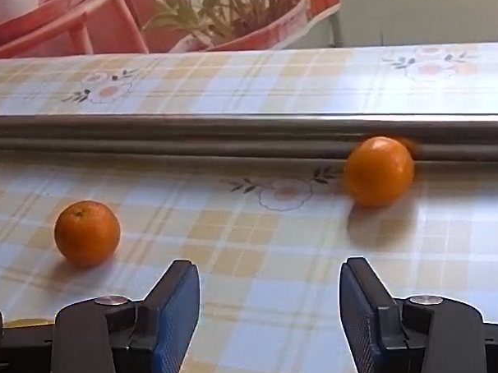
- Between the orange @ (377, 172) and the image centre, which has the larger pixel x-coordinate, the centre or the object?
- The object
- If this photo were flipped top-to-bottom, on which side of centre would the orange @ (377, 172) be: right or left?
- Right
